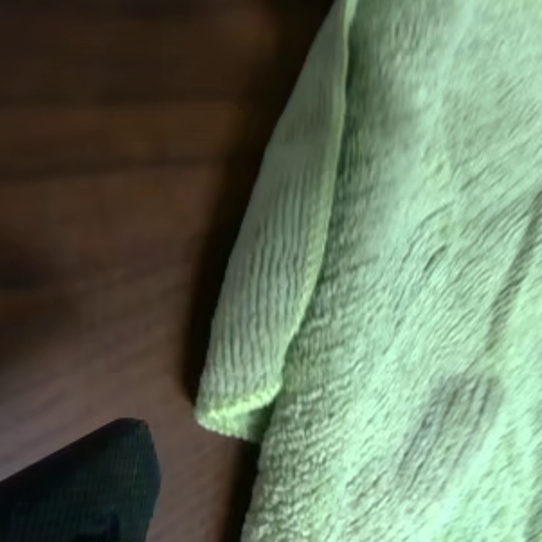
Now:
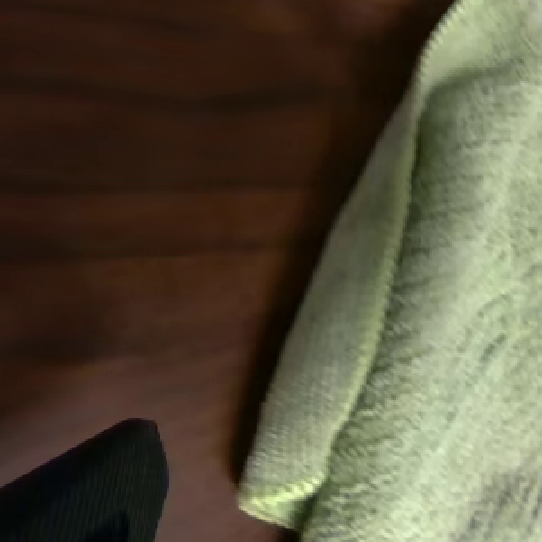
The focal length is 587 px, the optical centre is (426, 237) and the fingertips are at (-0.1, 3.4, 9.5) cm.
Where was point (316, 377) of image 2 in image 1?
[264, 290]
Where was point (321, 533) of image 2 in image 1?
[281, 440]
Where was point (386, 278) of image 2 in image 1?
[328, 189]
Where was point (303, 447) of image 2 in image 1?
[257, 359]
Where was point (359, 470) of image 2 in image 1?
[313, 379]
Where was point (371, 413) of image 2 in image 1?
[322, 323]
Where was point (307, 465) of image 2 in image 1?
[262, 376]
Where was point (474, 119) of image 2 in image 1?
[406, 27]
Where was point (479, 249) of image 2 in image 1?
[418, 160]
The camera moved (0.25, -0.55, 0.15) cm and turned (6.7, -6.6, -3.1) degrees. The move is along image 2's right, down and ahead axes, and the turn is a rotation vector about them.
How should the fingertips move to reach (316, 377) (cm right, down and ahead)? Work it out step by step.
In image 1: (264, 290)
Lens distortion: small
With the camera's turn undone = (264, 290) rotated by (-6.7, 6.6, 3.1) degrees = (328, 351)
Disparity in y = 351 - 377 = -26 px
Pixels from centre = 351 - 237 = 114 px
Depth = (focal length * move down - pixels from centre * move ahead) / disparity = (587 * (-0.55) - 114 * 0.15) / (-26) = (-322.85 - 17.1) / (-26) = -339.95 / (-26) = 13.1 cm
Right of the camera = (x - centre x) * depth / focal length = (316 - 426) * 13.1 / 587 = -2.5 cm
Down from the camera = (y - centre y) * depth / focal length = (377 - 237) * 13.1 / 587 = 3.1 cm
From the fingertips = (right, down, depth) - fingertips = (-2.5, 3.1, 13.1) - (-0.1, 3.4, 9.5) = (-2.4, -0.3, 3.6) cm
Between the fingers? no
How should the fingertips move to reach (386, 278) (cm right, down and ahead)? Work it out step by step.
In image 1: (328, 189)
Lens distortion: small
With the camera's turn undone = (328, 189) rotated by (-6.7, 6.6, 3.1) degrees = (398, 255)
Disparity in y = 255 - 278 = -23 px
Pixels from centre = 255 - 237 = 18 px
Depth = (focal length * move down - pixels from centre * move ahead) / disparity = (587 * (-0.55) - 18 * 0.15) / (-23) = (-322.85 - 2.7) / (-23) = -325.55 / (-23) = 14.2 cm
Right of the camera = (x - centre x) * depth / focal length = (386 - 426) * 14.2 / 587 = -1.0 cm
Down from the camera = (y - centre y) * depth / focal length = (278 - 237) * 14.2 / 587 = 1.0 cm
From the fingertips = (right, down, depth) - fingertips = (-1.0, 1.0, 14.2) - (-0.1, 3.4, 9.5) = (-0.9, -2.4, 4.7) cm
Between the fingers? no
